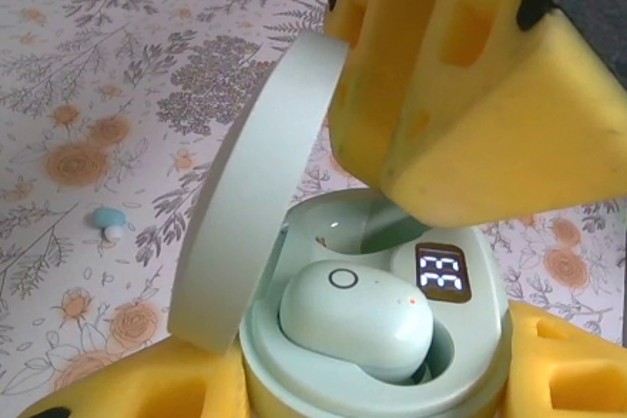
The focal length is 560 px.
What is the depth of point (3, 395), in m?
0.298
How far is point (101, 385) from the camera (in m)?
0.072
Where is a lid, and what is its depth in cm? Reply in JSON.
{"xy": [252, 194], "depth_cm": 6.0}
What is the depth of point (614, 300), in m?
0.453
